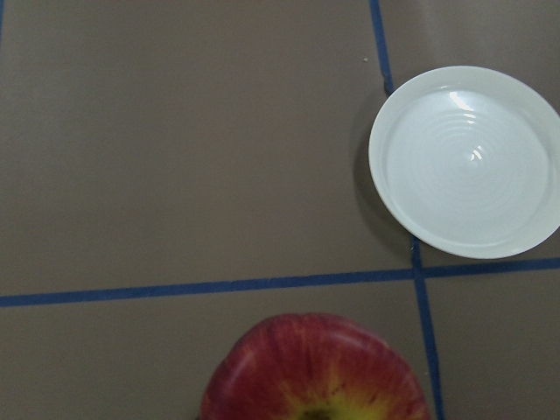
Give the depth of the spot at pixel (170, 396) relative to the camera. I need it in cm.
About 34.7cm from the camera.
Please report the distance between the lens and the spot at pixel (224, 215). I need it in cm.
38.1cm or so.
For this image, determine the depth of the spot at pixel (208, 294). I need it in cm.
The spot at pixel (208, 294) sits about 36.5cm away.
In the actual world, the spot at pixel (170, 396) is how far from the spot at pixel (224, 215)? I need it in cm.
I'd say 16.4cm.
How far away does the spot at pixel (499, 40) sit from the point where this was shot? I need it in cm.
Roughly 41.3cm from the viewpoint.
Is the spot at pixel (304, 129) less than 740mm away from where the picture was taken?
Yes.
